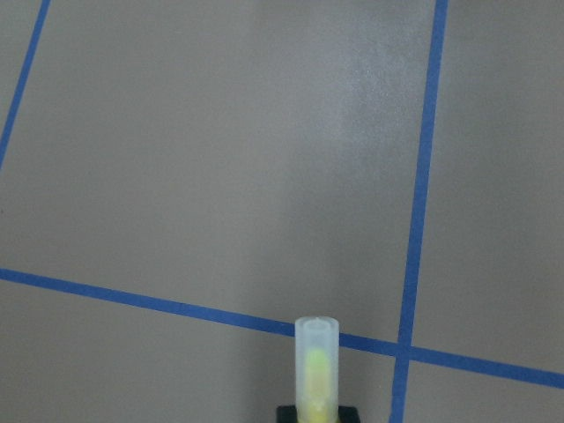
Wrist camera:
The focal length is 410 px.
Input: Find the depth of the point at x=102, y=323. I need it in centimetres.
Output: 35.4 cm
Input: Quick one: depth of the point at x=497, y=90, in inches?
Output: 13.0 in
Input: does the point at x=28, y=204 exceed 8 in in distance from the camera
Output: yes
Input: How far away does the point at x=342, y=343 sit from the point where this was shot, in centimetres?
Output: 31.8 cm
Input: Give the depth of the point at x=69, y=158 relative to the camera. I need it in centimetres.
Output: 39.0 cm
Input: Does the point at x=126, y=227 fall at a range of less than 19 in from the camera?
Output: yes
